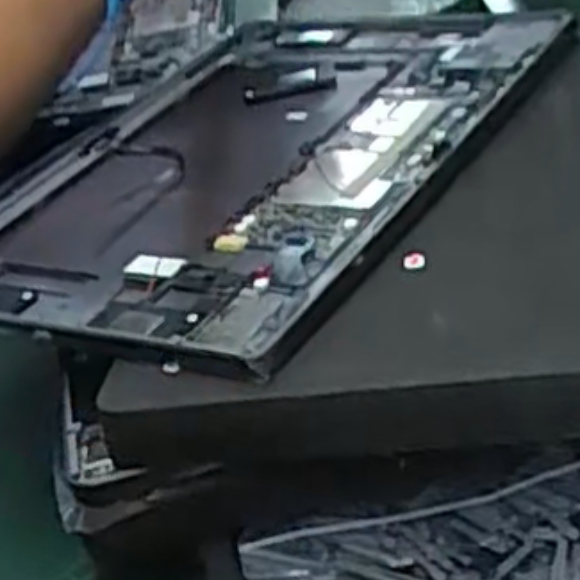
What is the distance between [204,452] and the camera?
31.8 cm

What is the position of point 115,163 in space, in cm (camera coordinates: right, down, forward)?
(-7.1, -5.1, 46.8)

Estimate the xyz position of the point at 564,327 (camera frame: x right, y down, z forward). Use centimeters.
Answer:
(7.5, 1.0, 31.8)

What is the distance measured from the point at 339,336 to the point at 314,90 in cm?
18.1

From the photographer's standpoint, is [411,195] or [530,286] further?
[411,195]

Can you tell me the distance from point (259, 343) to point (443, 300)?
0.06m

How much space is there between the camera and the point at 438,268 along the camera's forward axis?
0.36m

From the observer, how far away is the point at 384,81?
0.47 m

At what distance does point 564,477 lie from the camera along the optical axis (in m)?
0.33

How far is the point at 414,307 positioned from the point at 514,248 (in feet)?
0.14

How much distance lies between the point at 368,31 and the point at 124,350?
23.8 centimetres

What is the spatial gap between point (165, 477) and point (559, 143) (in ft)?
0.63

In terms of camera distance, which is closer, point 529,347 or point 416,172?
point 529,347

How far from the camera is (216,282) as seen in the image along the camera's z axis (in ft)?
1.19

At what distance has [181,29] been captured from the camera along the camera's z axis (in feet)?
2.13

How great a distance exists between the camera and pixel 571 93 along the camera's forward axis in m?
0.45

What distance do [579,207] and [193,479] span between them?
15.8cm

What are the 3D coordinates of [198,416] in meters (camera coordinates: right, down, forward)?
(-0.025, 0.035, 0.312)

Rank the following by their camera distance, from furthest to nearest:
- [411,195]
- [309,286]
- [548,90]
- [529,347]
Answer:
[548,90] → [411,195] → [309,286] → [529,347]

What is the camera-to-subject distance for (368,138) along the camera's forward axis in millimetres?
431

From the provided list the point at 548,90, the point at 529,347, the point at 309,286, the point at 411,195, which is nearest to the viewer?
the point at 529,347

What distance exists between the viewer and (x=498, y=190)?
0.39 m

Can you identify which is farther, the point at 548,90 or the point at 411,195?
the point at 548,90
